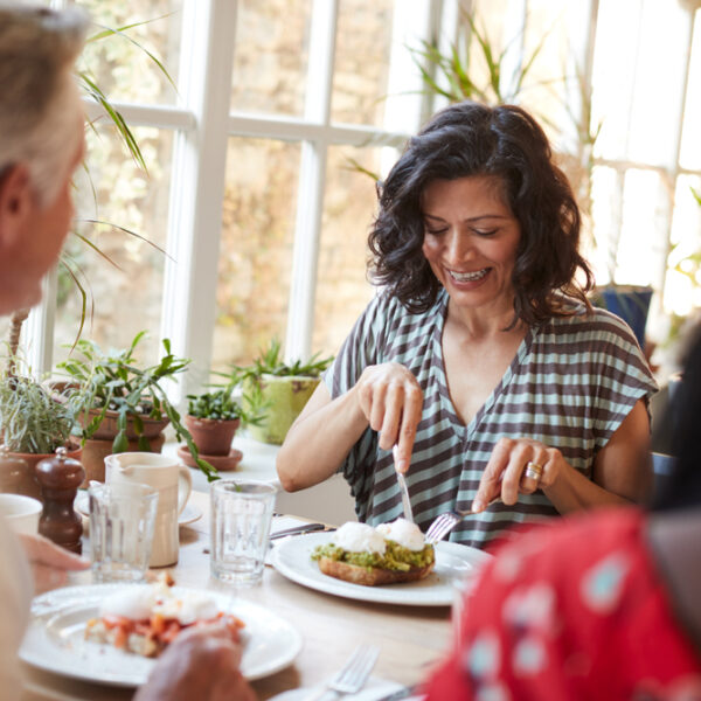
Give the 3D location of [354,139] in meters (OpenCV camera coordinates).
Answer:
(0.01, -0.69, 3.50)

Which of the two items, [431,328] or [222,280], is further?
[222,280]

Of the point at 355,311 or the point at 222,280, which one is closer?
the point at 222,280

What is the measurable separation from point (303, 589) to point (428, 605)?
0.18 metres

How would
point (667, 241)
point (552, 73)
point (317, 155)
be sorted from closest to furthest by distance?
1. point (317, 155)
2. point (552, 73)
3. point (667, 241)

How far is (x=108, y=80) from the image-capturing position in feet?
8.79

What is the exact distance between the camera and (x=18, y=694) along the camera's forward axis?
1018 millimetres

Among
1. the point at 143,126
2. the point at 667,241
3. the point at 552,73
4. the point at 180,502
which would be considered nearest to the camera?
the point at 180,502

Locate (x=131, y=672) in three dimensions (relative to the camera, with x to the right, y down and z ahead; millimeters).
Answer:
(-231, 340, 1127)

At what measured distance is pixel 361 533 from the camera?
4.97ft

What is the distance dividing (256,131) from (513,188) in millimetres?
1325

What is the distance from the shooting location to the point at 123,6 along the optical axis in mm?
2646

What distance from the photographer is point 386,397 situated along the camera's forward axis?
1.82 meters

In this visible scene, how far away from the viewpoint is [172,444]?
3.07 m

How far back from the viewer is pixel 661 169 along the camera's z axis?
5422 millimetres

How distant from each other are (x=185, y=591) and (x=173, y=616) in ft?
0.31

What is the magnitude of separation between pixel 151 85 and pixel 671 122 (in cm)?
350

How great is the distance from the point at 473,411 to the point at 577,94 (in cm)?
303

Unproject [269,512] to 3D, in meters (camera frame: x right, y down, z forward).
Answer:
(-0.11, 0.22, 1.48)

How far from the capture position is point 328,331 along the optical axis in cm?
366

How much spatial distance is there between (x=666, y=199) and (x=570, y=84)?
108cm

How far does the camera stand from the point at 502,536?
6.38ft

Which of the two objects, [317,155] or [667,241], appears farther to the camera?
[667,241]
